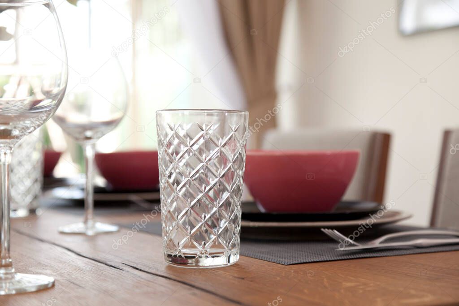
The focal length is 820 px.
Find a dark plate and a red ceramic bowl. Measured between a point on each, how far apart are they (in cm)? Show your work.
Dark plate: pixel (335, 215), depth ≈ 94.7 cm
Red ceramic bowl: pixel (299, 178), depth ≈ 102.8 cm
Difference across the image ≈ 5.3 cm
Depth difference = 102.8 - 94.7 = 8.1 cm
Distance = √(difference across the image² + depth difference²) = √(5.3² + 8.1²) = 9.7 cm
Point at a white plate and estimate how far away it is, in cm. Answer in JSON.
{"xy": [334, 224], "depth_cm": 92.6}
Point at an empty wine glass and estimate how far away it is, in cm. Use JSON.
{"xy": [93, 120], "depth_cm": 109.2}
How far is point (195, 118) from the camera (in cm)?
80.2
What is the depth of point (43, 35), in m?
0.769
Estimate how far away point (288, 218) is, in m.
0.951
